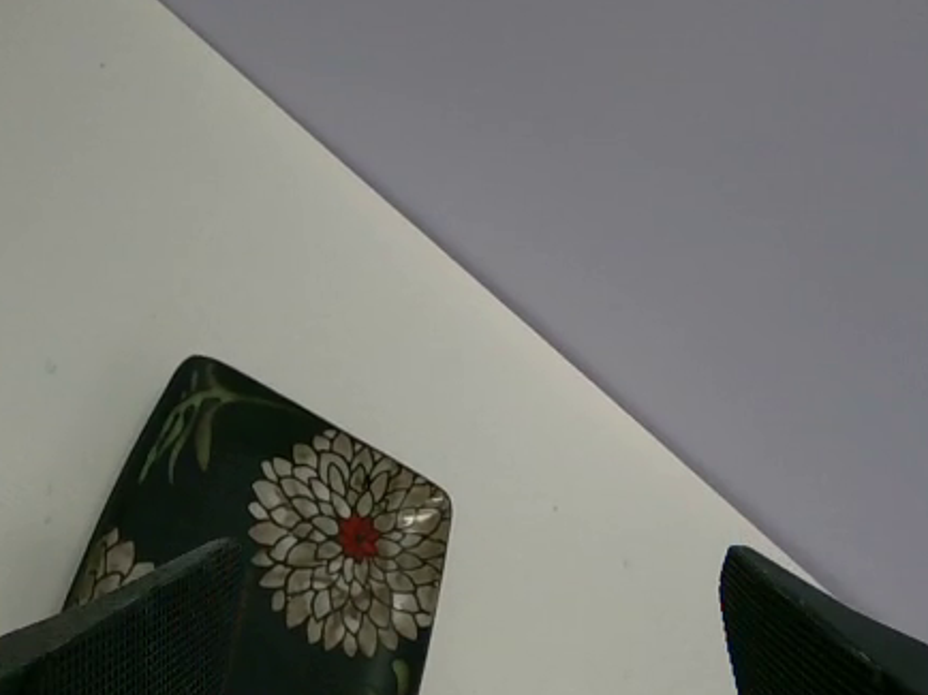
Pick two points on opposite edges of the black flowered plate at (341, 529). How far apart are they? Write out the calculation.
Real size ≈ 16.2 cm
Edges: (226, 683), (356, 439)
Apparent size = √((356 − 226)² + (683 − 439)²) = 276 px
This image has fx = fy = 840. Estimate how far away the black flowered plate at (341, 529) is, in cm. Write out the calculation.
Depth = focal length × real size / apparent size = 840 × 16.2 / 276 = 49.3 cm
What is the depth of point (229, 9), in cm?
54.8
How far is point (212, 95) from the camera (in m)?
0.56
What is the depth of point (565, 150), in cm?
58.2
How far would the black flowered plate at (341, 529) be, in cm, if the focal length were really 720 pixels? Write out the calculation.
Depth = focal length × real size / apparent size = 720 × 16.2 / 276 = 42.3 cm
